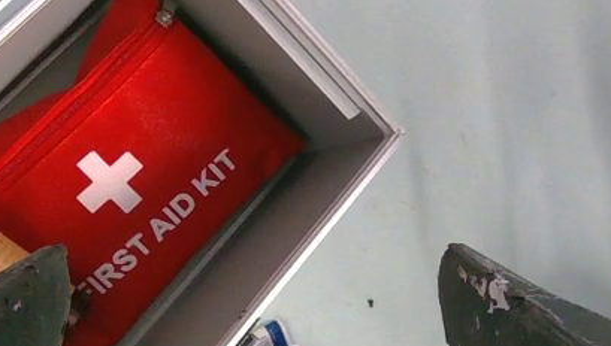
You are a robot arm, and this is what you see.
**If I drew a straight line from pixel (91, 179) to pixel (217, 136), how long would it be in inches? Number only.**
2.7

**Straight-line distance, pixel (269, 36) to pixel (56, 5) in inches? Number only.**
3.8

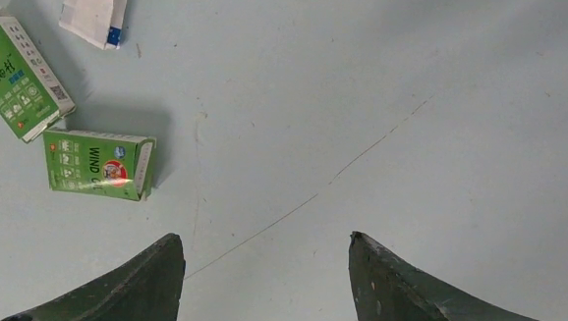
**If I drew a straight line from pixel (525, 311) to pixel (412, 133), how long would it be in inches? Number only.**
4.6

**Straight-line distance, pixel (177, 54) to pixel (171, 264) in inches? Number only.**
5.3

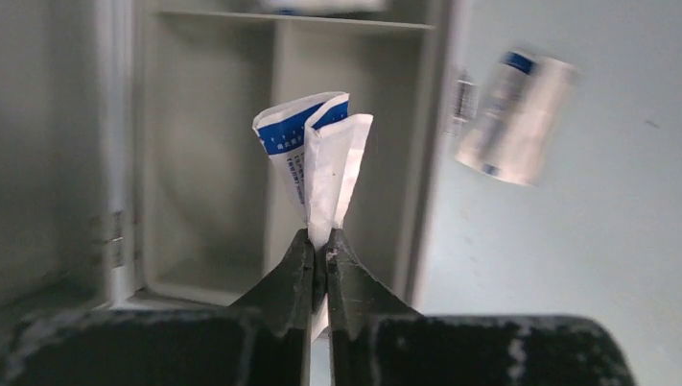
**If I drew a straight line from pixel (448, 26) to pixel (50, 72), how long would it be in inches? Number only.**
7.7

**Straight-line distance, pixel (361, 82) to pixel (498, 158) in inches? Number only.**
5.2

